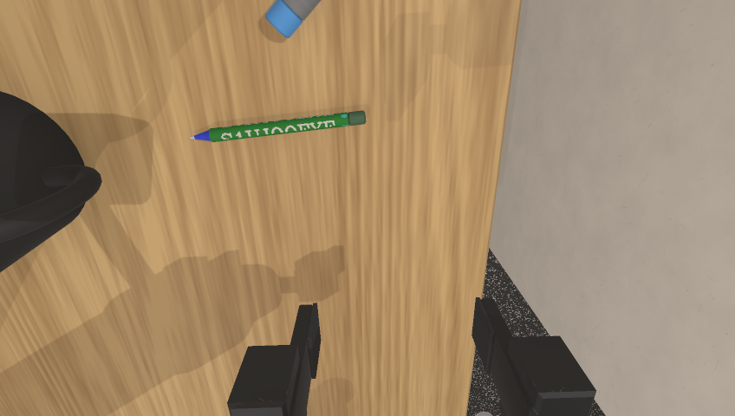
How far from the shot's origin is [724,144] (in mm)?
415

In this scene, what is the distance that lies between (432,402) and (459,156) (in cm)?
22.5

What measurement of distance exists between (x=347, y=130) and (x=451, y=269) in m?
0.13

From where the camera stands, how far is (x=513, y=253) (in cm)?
96.6

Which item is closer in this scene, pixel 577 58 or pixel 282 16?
pixel 282 16

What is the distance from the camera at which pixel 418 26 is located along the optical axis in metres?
0.20

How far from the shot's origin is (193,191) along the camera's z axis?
0.23 m

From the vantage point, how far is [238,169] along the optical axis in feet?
0.75

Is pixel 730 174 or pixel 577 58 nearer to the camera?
pixel 730 174

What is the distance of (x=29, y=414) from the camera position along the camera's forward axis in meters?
0.30

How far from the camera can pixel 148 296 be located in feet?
0.87

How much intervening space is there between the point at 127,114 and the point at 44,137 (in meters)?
0.04

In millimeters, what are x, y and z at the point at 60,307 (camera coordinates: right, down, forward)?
(-215, 70, 263)

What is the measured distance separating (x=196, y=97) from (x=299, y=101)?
5.7 cm

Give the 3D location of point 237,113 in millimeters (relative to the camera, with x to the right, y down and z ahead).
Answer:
(-74, -54, 216)

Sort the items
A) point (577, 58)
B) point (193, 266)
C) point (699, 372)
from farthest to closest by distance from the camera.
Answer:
1. point (577, 58)
2. point (699, 372)
3. point (193, 266)

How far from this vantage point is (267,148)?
0.23 meters
